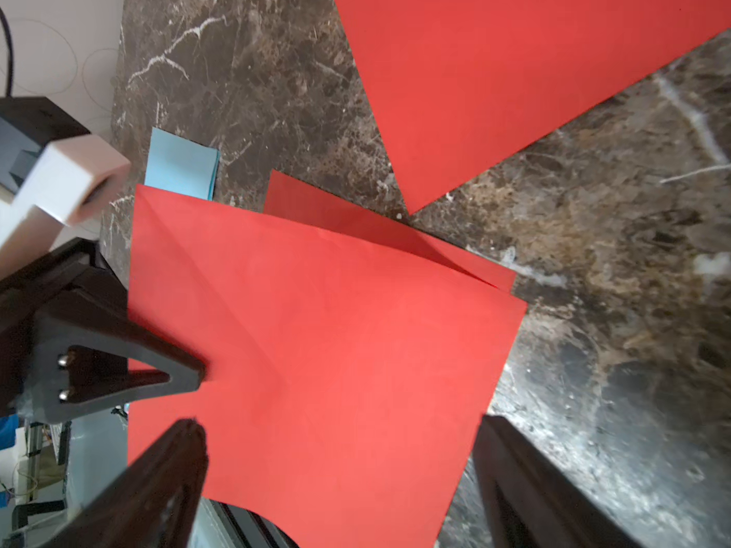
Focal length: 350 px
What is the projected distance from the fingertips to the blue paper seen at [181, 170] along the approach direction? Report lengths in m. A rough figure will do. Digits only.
0.31
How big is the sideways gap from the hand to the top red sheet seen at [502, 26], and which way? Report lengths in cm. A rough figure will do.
right: 7
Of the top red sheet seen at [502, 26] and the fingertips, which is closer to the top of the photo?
the top red sheet seen at [502, 26]
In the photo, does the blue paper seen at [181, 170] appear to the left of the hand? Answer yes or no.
yes
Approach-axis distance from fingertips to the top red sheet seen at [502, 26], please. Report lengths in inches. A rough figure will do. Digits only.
5
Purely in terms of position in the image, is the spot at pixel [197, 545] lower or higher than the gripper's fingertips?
lower
